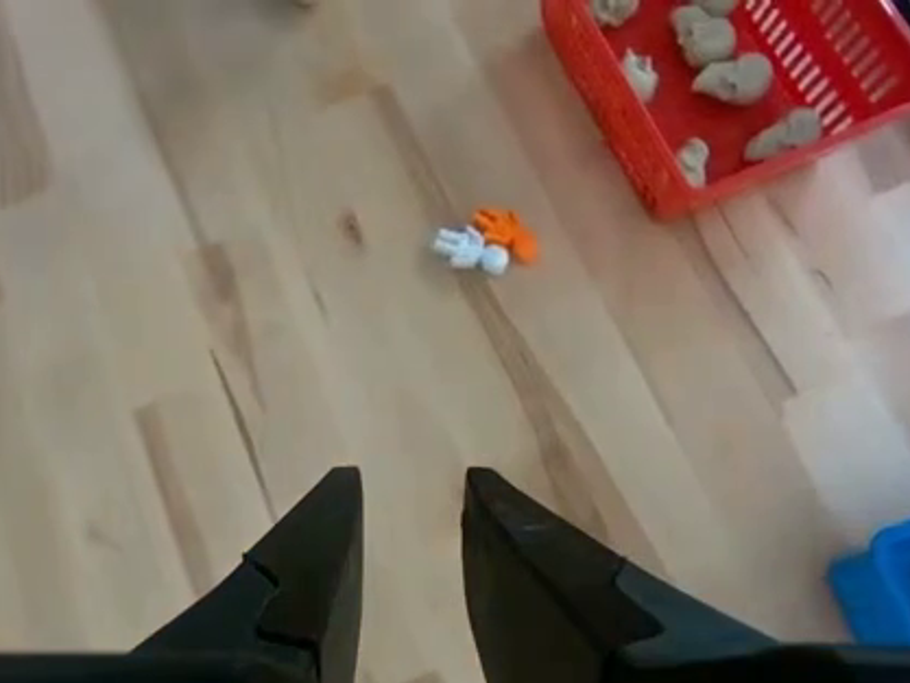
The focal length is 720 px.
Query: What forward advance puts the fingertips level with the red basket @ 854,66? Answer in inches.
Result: 9.3 in
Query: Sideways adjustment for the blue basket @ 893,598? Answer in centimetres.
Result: Right 16.9 cm
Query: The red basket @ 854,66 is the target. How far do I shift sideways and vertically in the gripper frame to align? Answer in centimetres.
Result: Right 20.1 cm, then up 7.9 cm
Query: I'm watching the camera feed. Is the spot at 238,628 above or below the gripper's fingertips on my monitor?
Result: Below
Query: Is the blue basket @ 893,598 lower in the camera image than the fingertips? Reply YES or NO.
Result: YES
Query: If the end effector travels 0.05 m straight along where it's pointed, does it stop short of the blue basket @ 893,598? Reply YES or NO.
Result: YES
